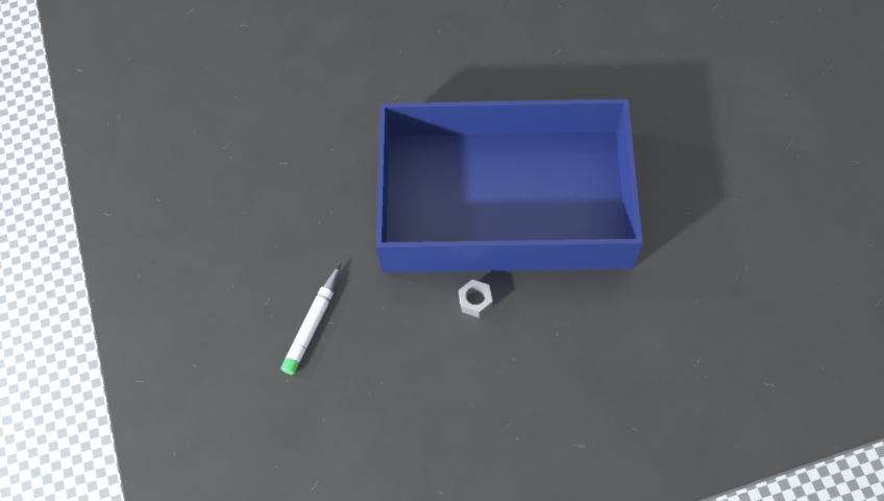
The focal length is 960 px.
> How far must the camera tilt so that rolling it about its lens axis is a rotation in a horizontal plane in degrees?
24°
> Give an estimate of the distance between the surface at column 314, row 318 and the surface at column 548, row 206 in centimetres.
22.6 cm
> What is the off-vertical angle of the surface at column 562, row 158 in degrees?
90°
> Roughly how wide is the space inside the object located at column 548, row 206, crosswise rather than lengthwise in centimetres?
12.9 cm
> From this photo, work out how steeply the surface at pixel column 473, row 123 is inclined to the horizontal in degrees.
90°
